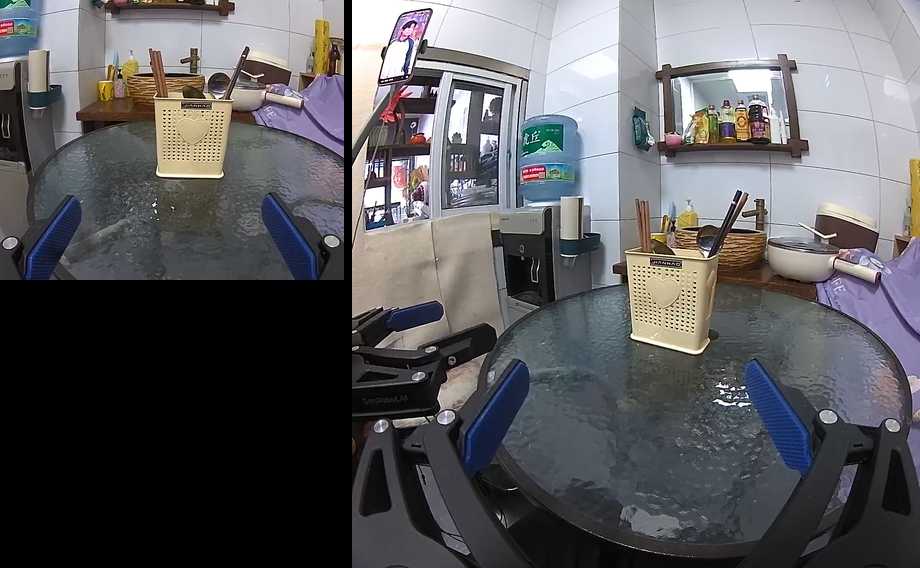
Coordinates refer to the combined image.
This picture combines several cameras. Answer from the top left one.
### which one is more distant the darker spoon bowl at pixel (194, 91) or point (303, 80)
point (303, 80)

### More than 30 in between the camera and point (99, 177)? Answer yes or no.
No.

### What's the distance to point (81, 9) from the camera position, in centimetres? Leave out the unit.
86.2

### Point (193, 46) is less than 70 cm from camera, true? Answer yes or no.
No.

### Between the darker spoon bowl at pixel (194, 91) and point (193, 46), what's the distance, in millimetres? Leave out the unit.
1017

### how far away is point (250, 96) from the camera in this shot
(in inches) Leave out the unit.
36.3

